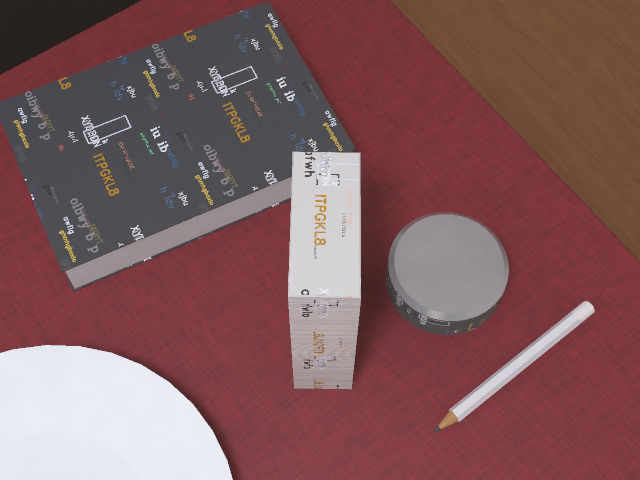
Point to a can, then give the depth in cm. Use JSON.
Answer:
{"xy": [446, 273], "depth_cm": 67.0}

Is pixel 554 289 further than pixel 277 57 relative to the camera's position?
No

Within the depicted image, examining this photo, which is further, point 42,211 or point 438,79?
point 438,79

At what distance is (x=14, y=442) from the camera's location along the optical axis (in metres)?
0.647

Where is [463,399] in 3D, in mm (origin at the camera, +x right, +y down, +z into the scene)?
(98, 109, 658)

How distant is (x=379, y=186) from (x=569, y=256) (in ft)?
0.498

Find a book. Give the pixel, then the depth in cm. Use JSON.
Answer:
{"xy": [168, 142], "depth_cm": 71.8}

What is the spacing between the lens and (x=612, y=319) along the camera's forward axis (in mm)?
693

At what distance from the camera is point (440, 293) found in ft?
2.177

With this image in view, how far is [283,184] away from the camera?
0.714 metres

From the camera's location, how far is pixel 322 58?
2.614ft

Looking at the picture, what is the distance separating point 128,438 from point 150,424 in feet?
0.059

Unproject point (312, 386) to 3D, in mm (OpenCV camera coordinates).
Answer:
(-5, 101, 664)

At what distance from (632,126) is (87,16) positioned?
2.949 feet

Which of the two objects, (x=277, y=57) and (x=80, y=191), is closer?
(x=80, y=191)

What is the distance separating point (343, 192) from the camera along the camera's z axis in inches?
21.79

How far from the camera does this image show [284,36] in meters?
0.763

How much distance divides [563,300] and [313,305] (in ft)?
0.801

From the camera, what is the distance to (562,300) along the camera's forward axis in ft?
2.295
